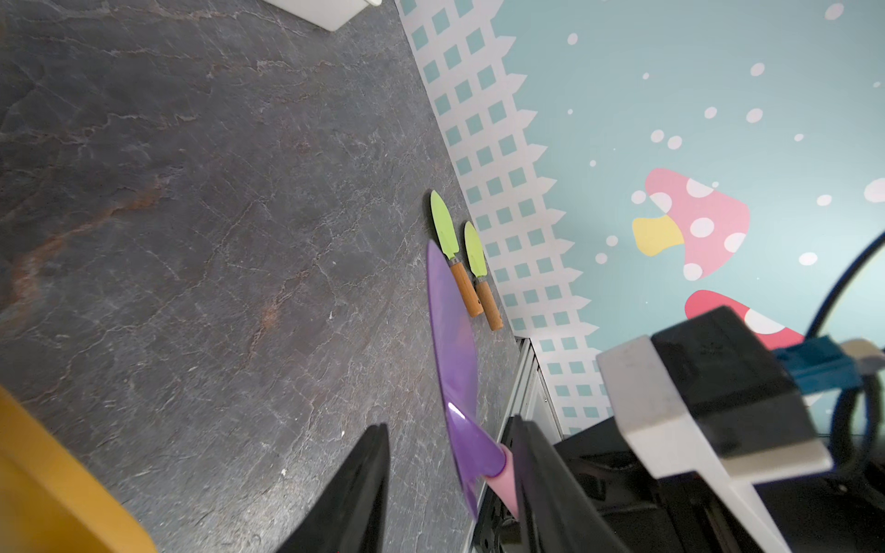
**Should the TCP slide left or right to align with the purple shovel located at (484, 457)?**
Right

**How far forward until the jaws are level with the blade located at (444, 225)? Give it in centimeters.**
Approximately 40.5 centimeters

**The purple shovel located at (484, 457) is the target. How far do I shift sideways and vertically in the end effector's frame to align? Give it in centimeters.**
Right 1.8 centimeters / down 5.2 centimeters

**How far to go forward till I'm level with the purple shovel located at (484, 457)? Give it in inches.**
Approximately 1.2 inches

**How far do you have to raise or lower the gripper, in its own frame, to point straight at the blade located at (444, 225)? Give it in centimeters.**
Down 7.6 centimeters

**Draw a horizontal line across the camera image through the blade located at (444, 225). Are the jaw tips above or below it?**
Below

